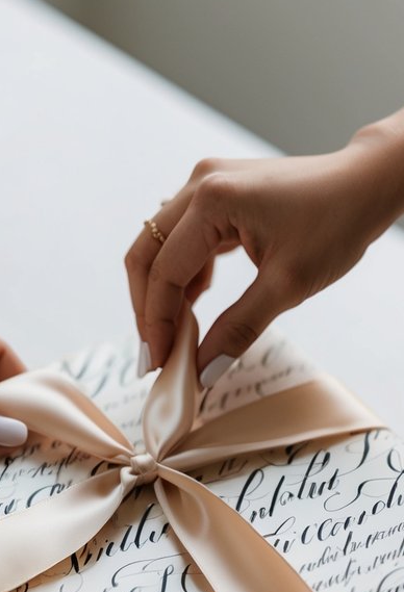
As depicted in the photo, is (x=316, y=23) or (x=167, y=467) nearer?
(x=167, y=467)

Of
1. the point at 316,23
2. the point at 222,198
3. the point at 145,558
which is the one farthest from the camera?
the point at 316,23

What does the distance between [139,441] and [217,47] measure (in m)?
1.40

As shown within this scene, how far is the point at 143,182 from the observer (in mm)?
1129

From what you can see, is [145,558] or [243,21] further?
[243,21]

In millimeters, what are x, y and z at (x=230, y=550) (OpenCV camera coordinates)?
(15, 134, 698)

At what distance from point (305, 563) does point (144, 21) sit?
5.32ft

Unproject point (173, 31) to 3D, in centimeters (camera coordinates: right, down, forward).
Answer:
(-5, -43, 216)

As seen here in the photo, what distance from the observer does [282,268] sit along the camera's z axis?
33.6 inches

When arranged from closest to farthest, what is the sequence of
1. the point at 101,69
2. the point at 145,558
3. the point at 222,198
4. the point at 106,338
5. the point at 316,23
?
the point at 145,558 → the point at 222,198 → the point at 106,338 → the point at 101,69 → the point at 316,23

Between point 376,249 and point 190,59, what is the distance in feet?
3.68

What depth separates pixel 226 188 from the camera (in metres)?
0.85

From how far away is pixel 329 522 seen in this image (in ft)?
2.39

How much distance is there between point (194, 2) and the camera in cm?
208

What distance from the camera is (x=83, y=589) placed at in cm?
68

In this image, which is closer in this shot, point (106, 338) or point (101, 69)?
point (106, 338)

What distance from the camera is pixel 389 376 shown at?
100 centimetres

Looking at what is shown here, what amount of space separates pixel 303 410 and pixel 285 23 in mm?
1256

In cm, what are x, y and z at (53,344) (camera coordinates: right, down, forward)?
(-11, 4, 98)

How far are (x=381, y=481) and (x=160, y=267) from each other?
201 mm

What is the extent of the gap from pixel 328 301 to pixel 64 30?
0.44 metres

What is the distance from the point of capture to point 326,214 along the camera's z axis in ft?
2.85

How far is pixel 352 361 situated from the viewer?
1005 mm
